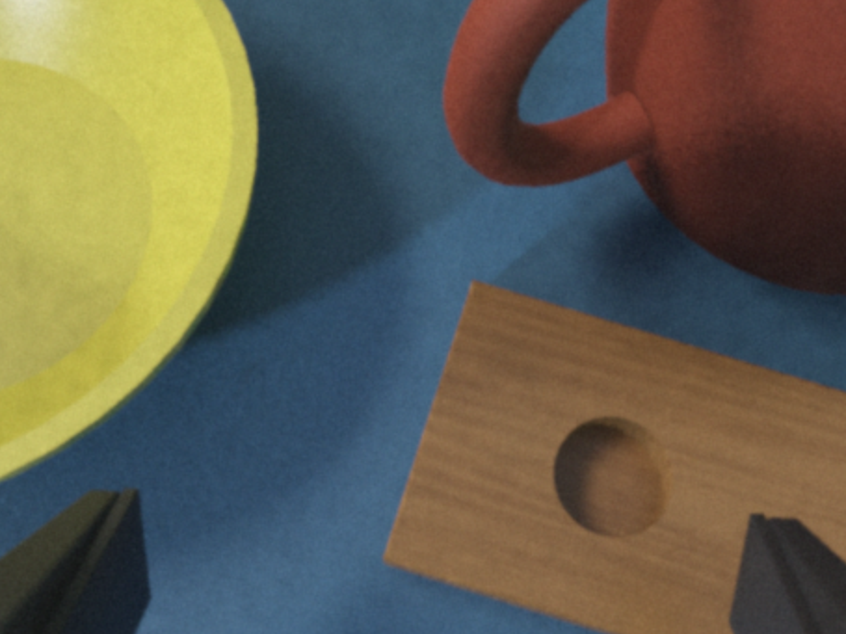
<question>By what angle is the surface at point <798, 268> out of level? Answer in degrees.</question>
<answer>80</answer>
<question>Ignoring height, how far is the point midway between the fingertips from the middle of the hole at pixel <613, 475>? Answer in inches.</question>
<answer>1.2</answer>
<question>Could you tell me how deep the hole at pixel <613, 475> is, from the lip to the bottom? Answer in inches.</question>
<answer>0.3</answer>
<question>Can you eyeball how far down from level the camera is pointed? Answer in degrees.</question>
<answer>71</answer>
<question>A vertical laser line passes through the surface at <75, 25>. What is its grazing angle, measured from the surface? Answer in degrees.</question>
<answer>46</answer>
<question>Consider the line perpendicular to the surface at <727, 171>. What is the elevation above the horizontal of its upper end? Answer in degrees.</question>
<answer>6</answer>
